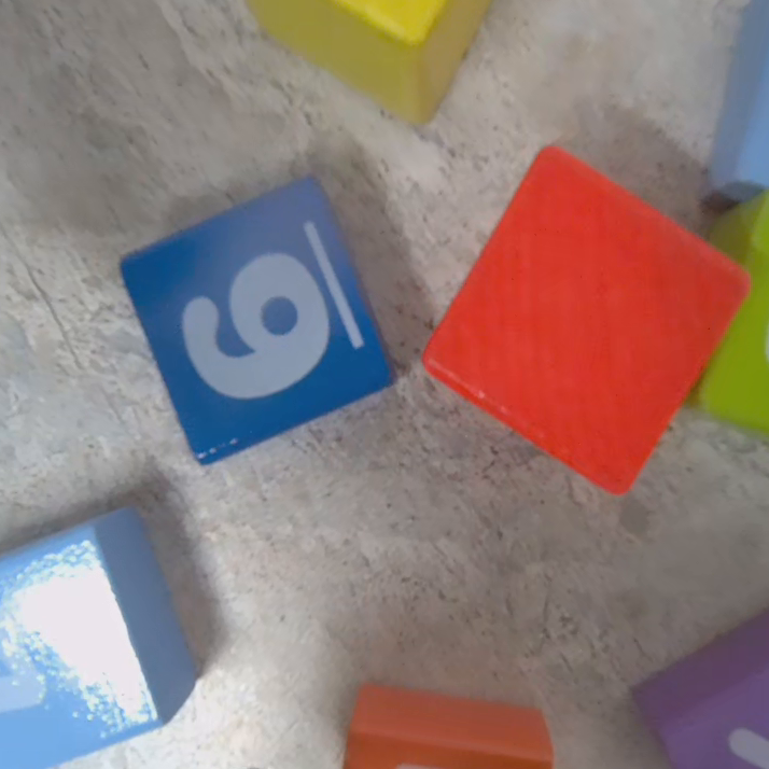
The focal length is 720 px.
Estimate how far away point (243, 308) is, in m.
0.102
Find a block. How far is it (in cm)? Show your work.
Position in the image: (582, 327)
Edges: (479, 255), (691, 387)
Span in the image = √((691 − 479)² + (387 − 255)²) = 250 px
Real span ≈ 3.0 cm
Depth = focal length × real span ÷ span in the image = 720 × 3.0 ÷ 250 = 8.6 cm
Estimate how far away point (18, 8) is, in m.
0.120
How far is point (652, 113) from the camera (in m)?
0.117
